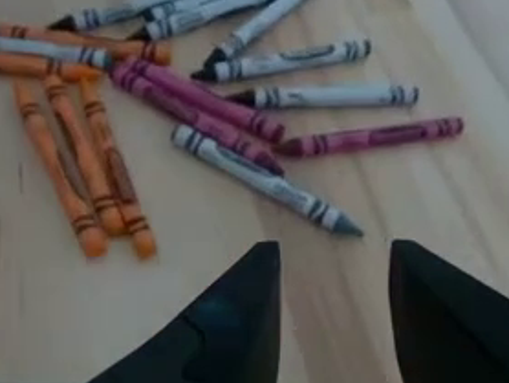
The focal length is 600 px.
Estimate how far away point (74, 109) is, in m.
0.260
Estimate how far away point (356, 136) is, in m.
0.268
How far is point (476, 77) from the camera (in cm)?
30.7
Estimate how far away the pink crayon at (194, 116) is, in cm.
27.8
